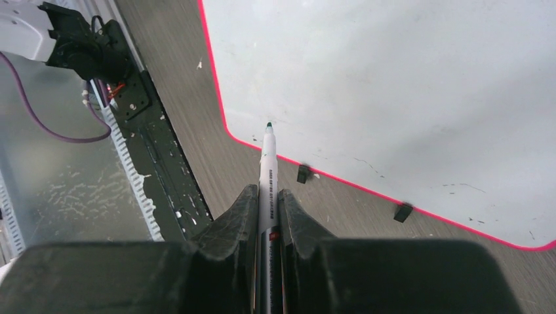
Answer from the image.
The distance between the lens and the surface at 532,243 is 31 cm.
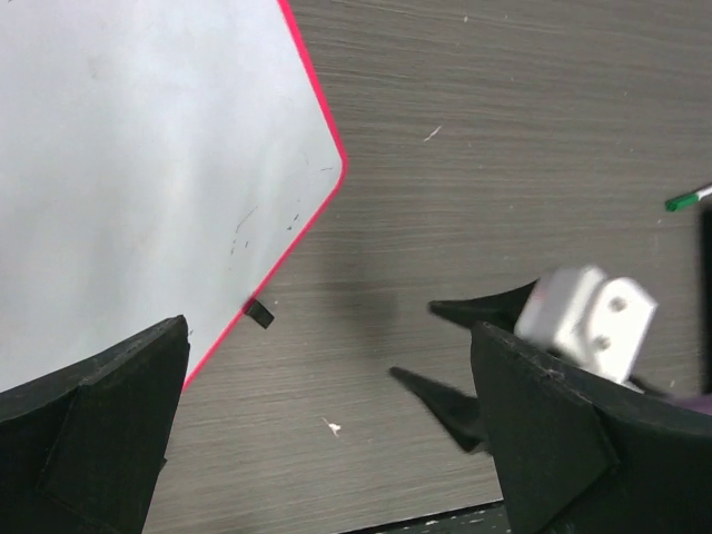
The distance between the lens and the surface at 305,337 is 43 cm.
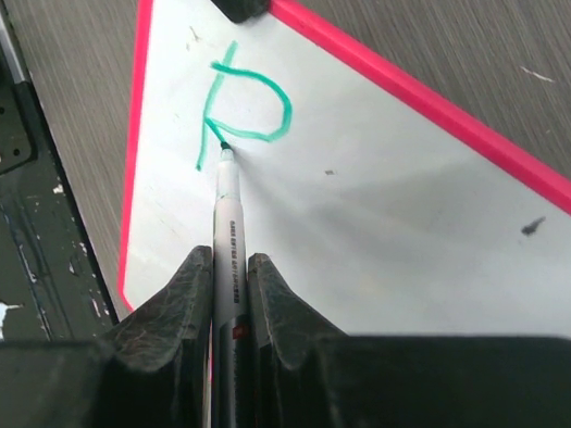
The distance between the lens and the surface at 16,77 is 39 cm.
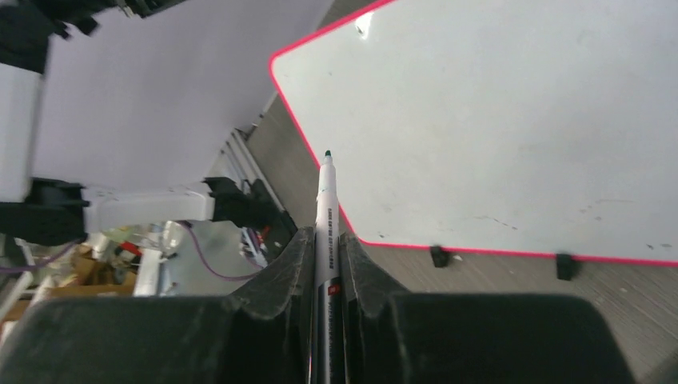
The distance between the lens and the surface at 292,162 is 74 cm.
